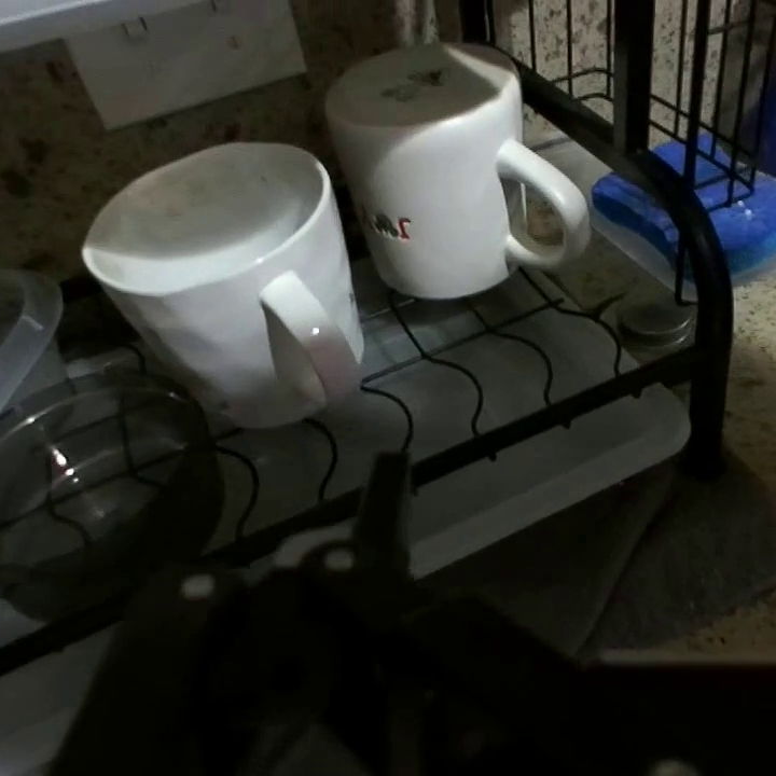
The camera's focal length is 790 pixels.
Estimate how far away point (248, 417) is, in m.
0.360
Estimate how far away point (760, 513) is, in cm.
37.1
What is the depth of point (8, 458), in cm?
34.4
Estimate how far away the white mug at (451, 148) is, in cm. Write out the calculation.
True size ≈ 12.7 cm
Endpoints: (417, 46), (497, 282)
Size in the image = sqrt((497 - 417)^2 + (282 - 46)^2) = 249 px
Distance from the camera = focal length * true size / size in the image = 790 * 12.7 / 249 = 40.3 cm
